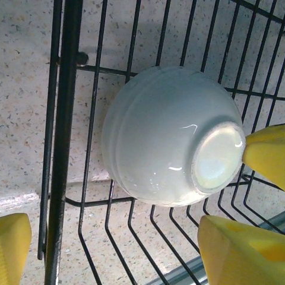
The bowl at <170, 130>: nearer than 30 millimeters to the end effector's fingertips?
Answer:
no
